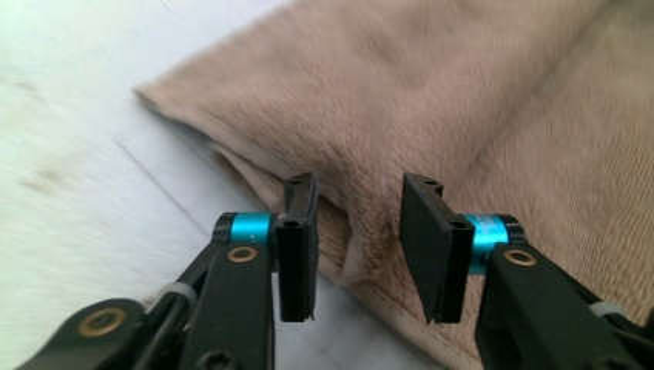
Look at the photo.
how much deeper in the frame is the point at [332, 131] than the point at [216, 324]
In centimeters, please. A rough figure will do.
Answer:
7 cm
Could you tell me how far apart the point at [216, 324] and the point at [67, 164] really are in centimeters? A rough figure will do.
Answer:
12 cm
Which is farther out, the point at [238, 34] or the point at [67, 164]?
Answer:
the point at [238, 34]
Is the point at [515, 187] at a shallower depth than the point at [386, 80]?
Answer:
yep
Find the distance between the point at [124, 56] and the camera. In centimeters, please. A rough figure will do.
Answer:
17 cm
